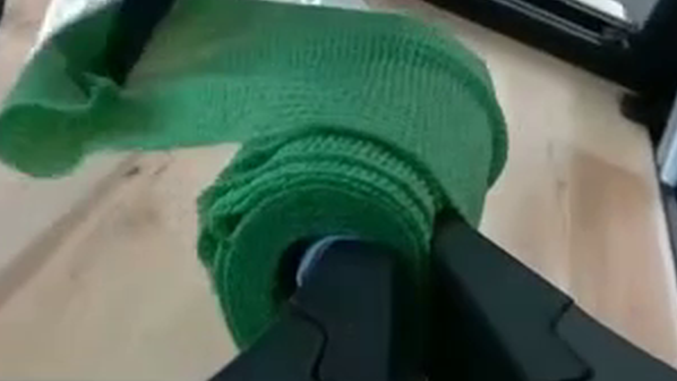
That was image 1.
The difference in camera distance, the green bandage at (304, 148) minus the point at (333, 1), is -35.8 centimeters.
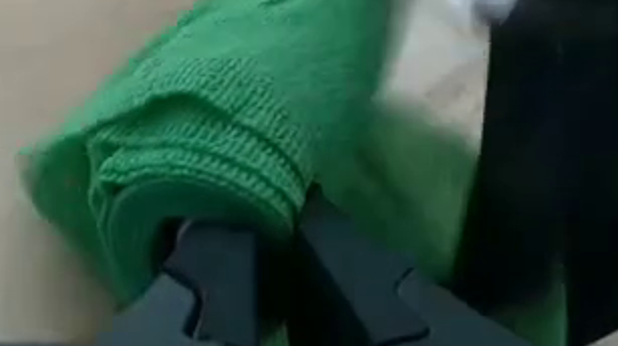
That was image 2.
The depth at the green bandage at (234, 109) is 9.5 centimeters.
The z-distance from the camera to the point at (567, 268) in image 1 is 32.2 centimeters.
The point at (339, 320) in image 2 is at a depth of 7.1 centimeters.
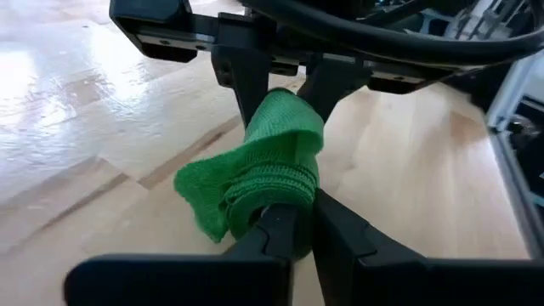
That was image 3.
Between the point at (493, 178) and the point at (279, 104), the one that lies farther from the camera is the point at (493, 178).
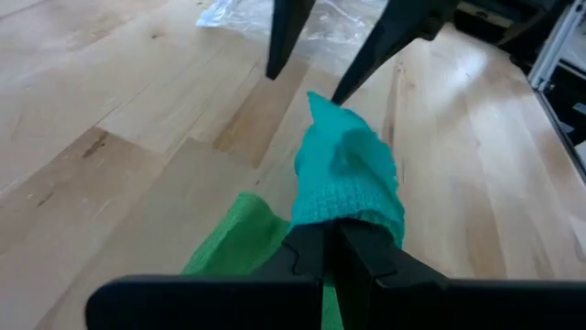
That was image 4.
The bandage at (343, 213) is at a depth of 8.7 centimeters.
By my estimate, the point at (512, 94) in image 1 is 43.5 centimeters from the camera.
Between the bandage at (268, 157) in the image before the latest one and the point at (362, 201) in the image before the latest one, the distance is 12.4 centimeters.
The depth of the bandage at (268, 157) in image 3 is 9.9 centimeters.
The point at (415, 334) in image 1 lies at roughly 9.3 centimeters from the camera.
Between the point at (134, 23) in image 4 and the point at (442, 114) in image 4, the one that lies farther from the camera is the point at (442, 114) in image 4.
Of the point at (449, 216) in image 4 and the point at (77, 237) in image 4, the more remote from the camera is the point at (449, 216) in image 4.
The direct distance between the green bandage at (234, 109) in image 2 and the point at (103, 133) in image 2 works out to 2.0 centimeters.
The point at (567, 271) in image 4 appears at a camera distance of 22.1 centimeters.
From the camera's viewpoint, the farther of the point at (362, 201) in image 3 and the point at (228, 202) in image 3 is the point at (362, 201) in image 3.
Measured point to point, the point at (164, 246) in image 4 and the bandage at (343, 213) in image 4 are 8.8 centimeters apart.
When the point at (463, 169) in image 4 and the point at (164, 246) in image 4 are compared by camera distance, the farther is the point at (463, 169) in image 4.
